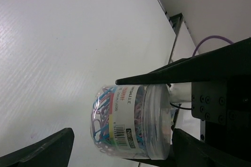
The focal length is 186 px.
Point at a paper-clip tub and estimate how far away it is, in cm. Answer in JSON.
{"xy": [125, 121], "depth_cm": 12.2}
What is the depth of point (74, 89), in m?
0.317
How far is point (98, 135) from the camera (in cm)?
13.0
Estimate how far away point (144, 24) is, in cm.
48.3
